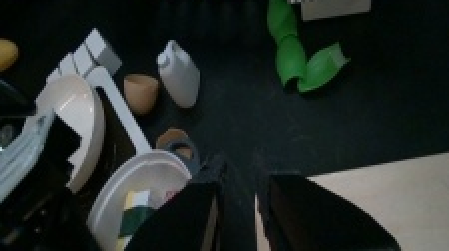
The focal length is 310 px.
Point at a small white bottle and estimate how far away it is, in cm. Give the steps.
Position in the image: (178, 72)
Endpoints: (164, 51), (195, 100)
Span in pixels = sqrt((195 - 164)^2 + (100 - 51)^2) = 58 px
Actual span: about 6.3 cm
Depth = focal length * actual span / span in pixels = 310 * 6.3 / 58 = 33.7 cm
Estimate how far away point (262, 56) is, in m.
0.376
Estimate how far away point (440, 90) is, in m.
0.302
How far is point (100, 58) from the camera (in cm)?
41.5
